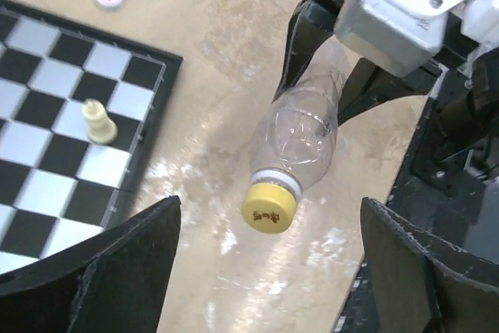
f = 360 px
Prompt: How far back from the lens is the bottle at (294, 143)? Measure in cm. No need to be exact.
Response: Measured from the camera, the bottle at (294, 143) is 22 cm away.

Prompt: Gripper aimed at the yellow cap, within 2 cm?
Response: No

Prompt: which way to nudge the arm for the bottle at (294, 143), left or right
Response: Relative to my fingers, the bottle at (294, 143) is on my right.

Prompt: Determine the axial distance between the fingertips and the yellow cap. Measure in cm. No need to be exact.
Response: The remaining forward travel before the fingers are even with the yellow cap is 2 cm.

